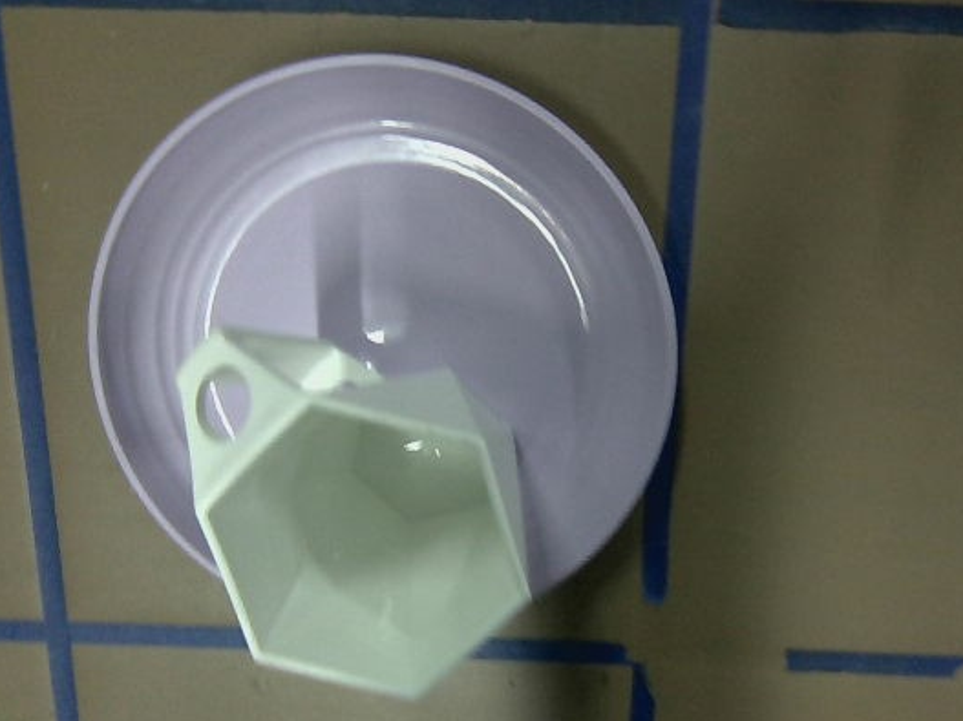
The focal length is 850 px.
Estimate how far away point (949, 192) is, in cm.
30.4
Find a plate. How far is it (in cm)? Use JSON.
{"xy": [393, 208], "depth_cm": 30.4}
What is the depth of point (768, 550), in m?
0.339
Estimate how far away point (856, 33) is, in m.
0.292
